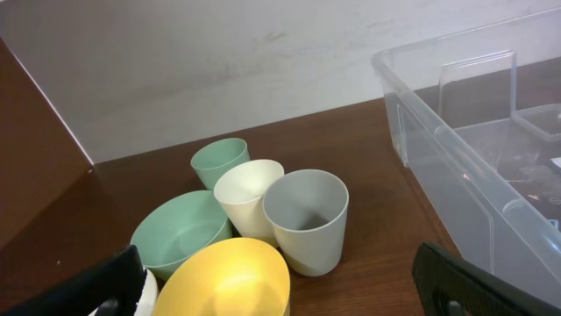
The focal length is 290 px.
Question: If you push the blue-green cup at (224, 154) sideways from its left side, as seen from the camera, does it move toward the gripper or away from the gripper?
Answer: toward the gripper

Question: With the camera held level facing north, which way from centre lies the container at (472, 80), west or east?
Answer: east

